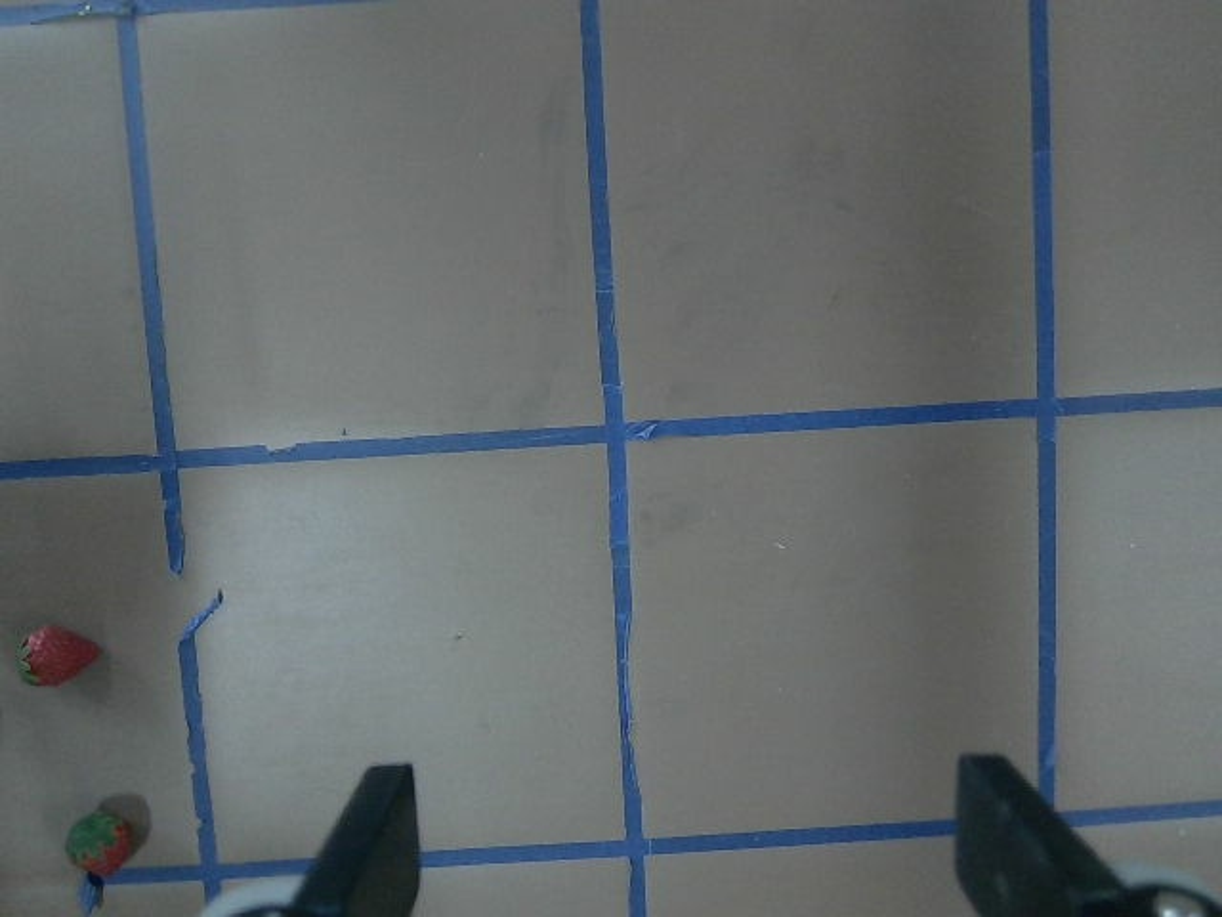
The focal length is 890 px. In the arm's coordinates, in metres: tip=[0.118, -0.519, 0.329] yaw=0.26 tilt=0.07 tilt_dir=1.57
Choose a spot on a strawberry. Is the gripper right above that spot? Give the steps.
Strawberry: pixel (52, 654)
Spot straight below the gripper: (632, 545)
Error right in the image: about -0.308 m
Error up in the image: about -0.048 m
Image right, in the arm's axes = (cos(yaw), sin(yaw)) = (cos(0.26), sin(0.26)) = (0.966, 0.257)
Image up, in the arm's axes = (-sin(yaw), cos(yaw)) = (-0.257, 0.966)
Move = error right * image right + error up * image up = -0.308 * (0.966, 0.257) + (-0.048) * (-0.257, 0.966) = (-0.285, -0.126) m
Target = tip + move = (0.118, -0.519) + (-0.285, -0.126) = (-0.167, -0.645) m
Length of the move = sqrt((-0.285)^2 + (-0.126)^2) = 0.312 m
Lined up (within 0.02 m)? 0.312 >= 0.02, so no
